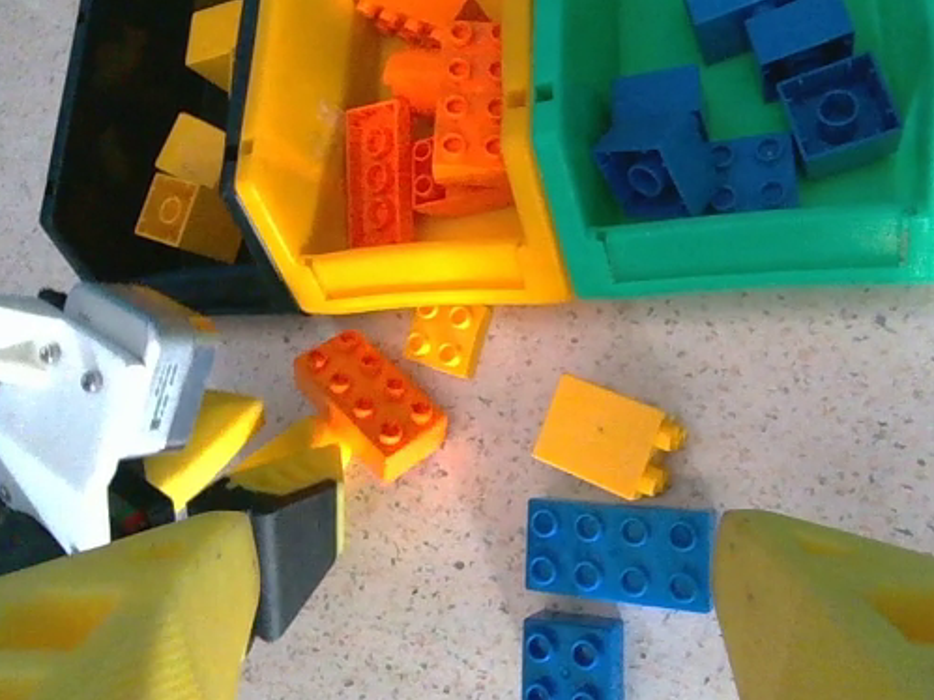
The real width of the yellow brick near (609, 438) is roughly 4 cm.
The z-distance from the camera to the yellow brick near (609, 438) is 25 cm.
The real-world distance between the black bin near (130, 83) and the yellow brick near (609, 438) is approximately 30 cm.
